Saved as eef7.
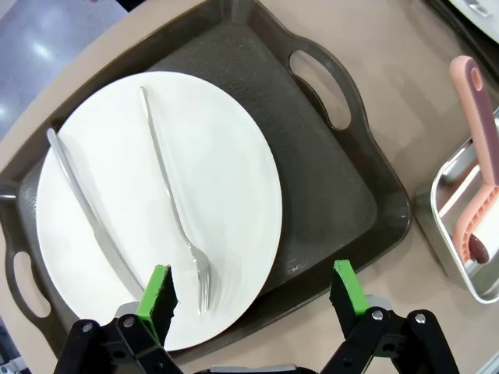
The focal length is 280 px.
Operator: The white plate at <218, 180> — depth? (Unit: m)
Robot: 0.225 m
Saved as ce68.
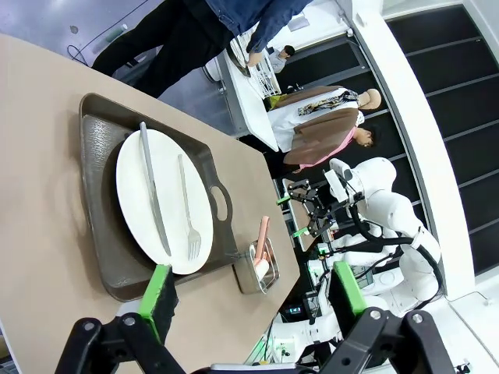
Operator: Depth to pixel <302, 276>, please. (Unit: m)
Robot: 2.144 m
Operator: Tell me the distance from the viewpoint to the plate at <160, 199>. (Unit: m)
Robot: 0.451 m
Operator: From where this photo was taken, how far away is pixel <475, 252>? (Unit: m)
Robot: 3.491 m
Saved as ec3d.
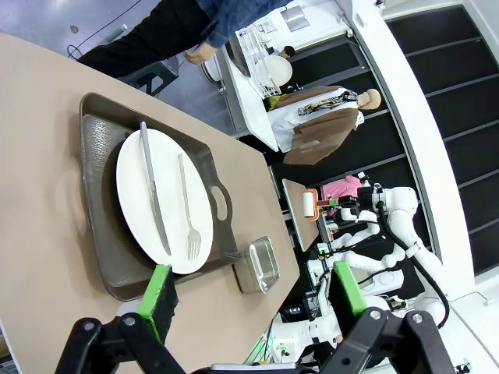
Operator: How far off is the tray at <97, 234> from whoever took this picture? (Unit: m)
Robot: 0.320 m
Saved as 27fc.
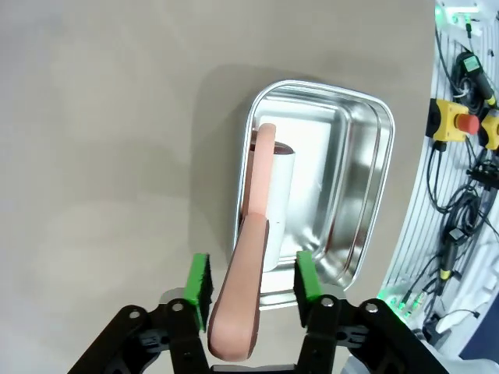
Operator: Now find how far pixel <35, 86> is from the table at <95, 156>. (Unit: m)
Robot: 0.078 m
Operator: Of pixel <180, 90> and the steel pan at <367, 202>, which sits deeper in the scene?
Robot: the steel pan at <367, 202>
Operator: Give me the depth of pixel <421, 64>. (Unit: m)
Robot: 0.261 m
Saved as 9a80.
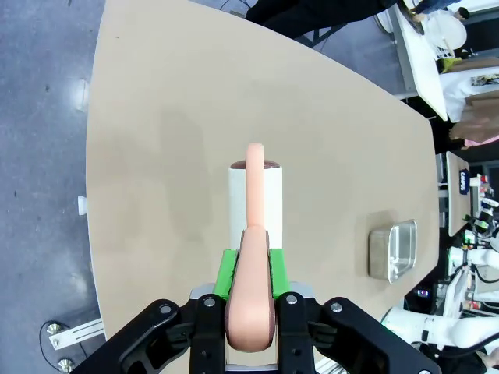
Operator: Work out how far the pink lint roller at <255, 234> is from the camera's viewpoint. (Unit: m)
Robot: 0.155 m
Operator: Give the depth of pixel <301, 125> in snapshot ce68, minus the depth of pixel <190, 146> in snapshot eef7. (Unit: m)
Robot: 1.851 m
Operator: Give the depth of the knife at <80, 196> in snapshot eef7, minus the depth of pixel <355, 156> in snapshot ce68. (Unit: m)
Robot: -4.515 m
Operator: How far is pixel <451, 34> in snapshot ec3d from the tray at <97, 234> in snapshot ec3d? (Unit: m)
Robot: 5.757 m
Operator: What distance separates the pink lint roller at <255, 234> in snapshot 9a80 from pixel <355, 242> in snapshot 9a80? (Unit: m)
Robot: 0.438 m
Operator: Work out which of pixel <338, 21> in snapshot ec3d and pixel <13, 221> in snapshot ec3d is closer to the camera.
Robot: pixel <13, 221> in snapshot ec3d
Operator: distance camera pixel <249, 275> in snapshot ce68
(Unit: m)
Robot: 0.627 m
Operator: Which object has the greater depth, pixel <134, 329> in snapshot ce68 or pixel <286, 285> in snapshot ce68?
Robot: pixel <286, 285> in snapshot ce68
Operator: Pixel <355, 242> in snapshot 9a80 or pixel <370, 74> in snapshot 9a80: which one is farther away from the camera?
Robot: pixel <370, 74> in snapshot 9a80
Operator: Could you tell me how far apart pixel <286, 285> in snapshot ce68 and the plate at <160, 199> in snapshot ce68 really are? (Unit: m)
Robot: 0.694 m
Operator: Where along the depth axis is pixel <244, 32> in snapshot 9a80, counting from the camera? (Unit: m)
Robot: 0.383 m
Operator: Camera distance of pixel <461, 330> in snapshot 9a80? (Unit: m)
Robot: 0.676 m
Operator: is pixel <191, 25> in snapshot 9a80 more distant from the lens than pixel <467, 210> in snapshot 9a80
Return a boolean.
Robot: false
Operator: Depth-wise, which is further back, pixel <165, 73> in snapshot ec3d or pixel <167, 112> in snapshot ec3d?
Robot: pixel <165, 73> in snapshot ec3d
